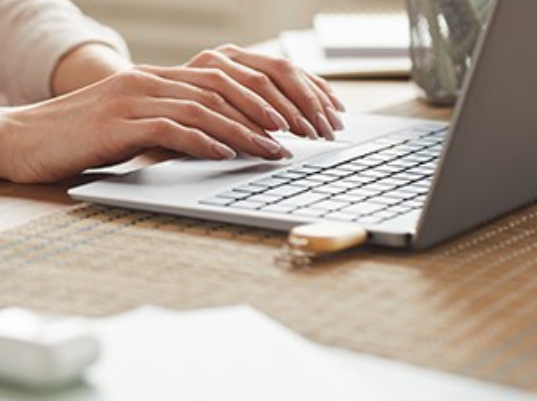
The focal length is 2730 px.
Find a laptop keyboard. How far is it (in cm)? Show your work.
Position in the image: (349, 181)
Edges: (199, 201), (436, 161)
Size in the image = √((436 − 199)² + (201 − 161)²) = 240 px
Real size ≈ 15.4 cm
Depth = focal length × real size ÷ size in the image = 2730 × 15.4 ÷ 240 = 175.2 cm
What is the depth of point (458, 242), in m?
1.643
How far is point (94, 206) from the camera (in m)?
1.719
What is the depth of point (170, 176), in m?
1.761
